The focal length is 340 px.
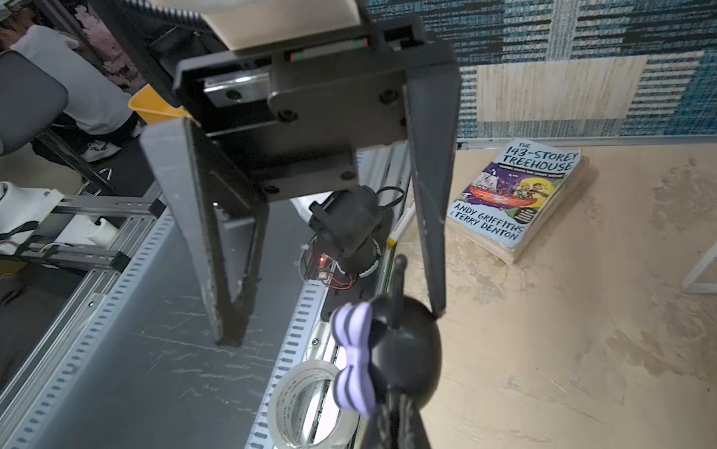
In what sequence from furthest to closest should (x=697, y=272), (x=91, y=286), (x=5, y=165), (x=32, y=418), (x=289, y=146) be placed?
(x=5, y=165) → (x=91, y=286) → (x=32, y=418) → (x=697, y=272) → (x=289, y=146)

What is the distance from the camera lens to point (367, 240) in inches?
19.03

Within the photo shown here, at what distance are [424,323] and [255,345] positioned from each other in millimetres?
465

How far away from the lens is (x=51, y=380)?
1.946 feet

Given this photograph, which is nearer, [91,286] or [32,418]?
[32,418]

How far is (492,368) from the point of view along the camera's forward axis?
39.9 centimetres

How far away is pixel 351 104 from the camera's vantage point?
0.135m

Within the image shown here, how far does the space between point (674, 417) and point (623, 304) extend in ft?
0.390

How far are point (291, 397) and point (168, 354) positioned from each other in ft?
0.774

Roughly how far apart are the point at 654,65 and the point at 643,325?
1.246 feet

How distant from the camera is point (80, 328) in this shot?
0.639 metres

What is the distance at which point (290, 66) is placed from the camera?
133mm

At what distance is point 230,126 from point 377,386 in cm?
11.7

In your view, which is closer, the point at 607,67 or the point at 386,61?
the point at 386,61

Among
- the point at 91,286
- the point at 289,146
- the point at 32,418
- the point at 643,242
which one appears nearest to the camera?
the point at 289,146

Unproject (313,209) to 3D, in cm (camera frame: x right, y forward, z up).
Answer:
(-5.2, 42.1, 1.6)

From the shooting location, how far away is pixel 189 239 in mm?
126

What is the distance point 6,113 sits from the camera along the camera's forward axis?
4.938ft

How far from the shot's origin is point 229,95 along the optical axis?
146mm

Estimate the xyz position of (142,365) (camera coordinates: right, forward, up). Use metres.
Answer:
(-0.325, 0.556, -0.202)

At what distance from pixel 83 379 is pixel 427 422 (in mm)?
537

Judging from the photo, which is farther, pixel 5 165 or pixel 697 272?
pixel 5 165

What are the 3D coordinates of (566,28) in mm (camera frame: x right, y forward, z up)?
(314, 495, 277)
